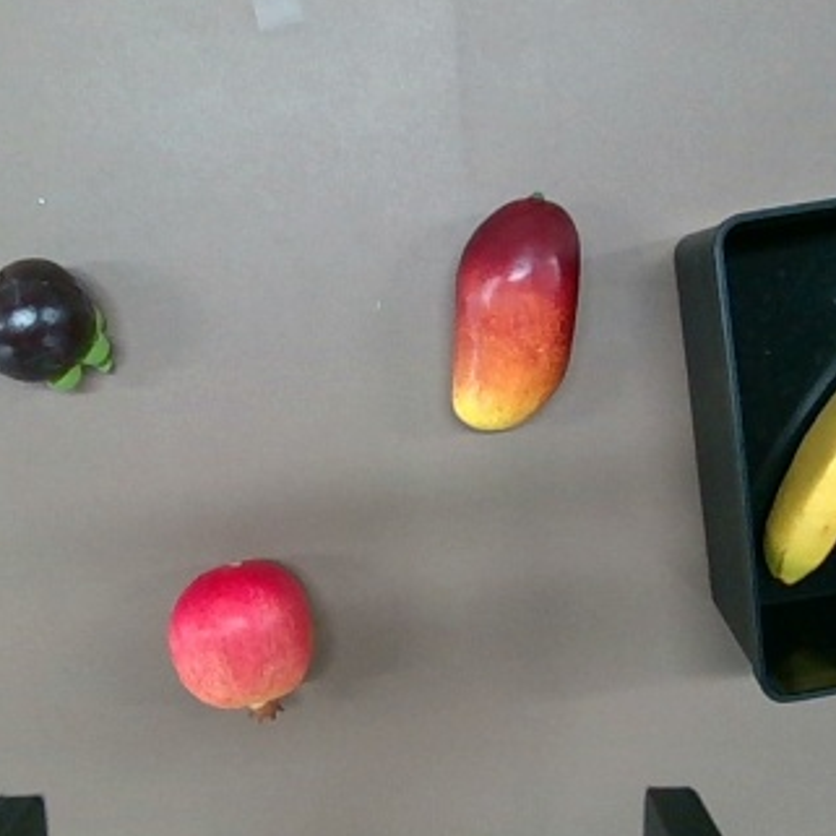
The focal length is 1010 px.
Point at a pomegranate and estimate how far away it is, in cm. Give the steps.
Pixel: (240, 634)
Edges: (167, 639), (316, 639)
Span in the image = 316 - 167 = 149 px
Actual span ≈ 7.8 cm
Depth = focal length · actual span / span in the image = 1010 · 7.8 / 149 = 52.9 cm
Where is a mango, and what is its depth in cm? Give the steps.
Pixel: (516, 313)
Edges: (511, 427), (521, 198)
Span in the image = √((521 - 511)² + (427 - 198)²) = 229 px
Actual span ≈ 11.7 cm
Depth = focal length · actual span / span in the image = 1010 · 11.7 / 229 = 51.6 cm
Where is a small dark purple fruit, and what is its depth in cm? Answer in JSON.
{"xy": [37, 321], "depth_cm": 49.8}
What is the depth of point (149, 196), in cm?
53.8
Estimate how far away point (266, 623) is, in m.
0.526
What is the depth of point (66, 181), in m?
0.535
